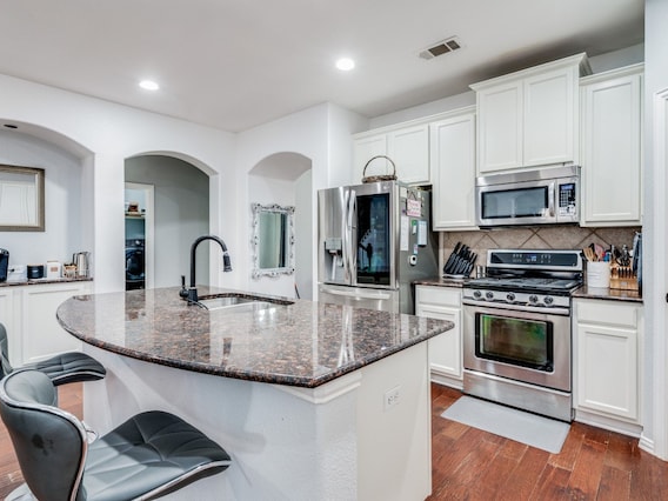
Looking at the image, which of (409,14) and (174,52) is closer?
(409,14)

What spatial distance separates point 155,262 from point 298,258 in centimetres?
212

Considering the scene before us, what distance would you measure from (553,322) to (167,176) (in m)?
5.45

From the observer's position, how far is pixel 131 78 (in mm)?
3401

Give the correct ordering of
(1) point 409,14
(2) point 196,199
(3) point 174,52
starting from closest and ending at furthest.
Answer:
(1) point 409,14 → (3) point 174,52 → (2) point 196,199

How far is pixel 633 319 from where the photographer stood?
2.33m

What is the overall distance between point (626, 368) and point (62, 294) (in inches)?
184

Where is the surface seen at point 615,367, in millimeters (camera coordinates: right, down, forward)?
(1815, 753, 2401)

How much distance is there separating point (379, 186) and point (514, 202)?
1105 millimetres

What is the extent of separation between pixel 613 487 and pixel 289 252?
162 inches

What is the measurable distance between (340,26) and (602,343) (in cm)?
273

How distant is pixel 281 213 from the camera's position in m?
5.26

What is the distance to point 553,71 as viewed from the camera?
2.77 meters

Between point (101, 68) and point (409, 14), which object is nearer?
point (409, 14)

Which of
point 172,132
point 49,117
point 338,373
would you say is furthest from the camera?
point 172,132

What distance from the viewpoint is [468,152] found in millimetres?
3318

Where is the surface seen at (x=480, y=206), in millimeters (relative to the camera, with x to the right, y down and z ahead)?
(1228, -369, 3164)

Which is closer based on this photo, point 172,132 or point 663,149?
point 663,149

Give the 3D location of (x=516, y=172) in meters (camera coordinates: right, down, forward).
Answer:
(1.44, -0.61, 2.96)

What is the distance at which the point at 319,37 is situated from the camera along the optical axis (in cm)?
271

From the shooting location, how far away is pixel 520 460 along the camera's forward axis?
7.17 ft

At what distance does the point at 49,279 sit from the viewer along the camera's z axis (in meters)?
3.77

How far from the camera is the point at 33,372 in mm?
1247
